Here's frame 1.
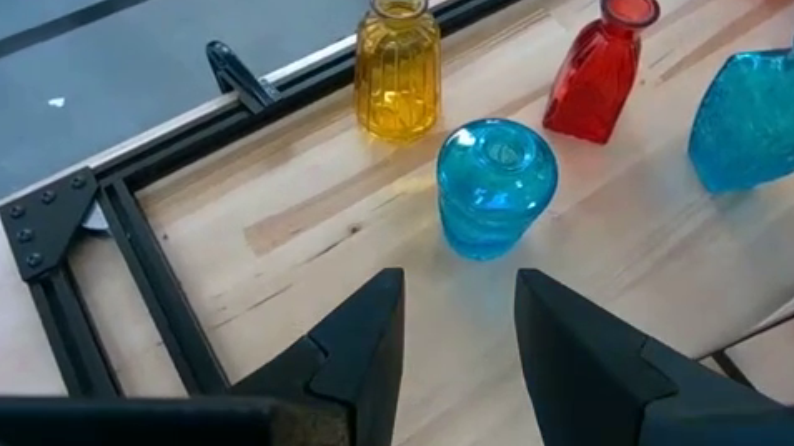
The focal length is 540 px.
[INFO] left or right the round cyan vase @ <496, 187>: Right
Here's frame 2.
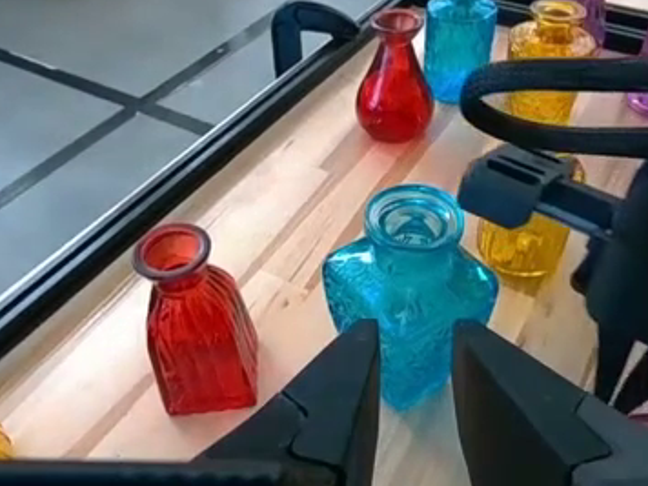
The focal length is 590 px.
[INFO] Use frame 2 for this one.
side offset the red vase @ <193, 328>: 10 cm to the left
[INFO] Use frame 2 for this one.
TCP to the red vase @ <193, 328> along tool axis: 17 cm
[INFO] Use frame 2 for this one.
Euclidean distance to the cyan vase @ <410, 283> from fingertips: 16 cm
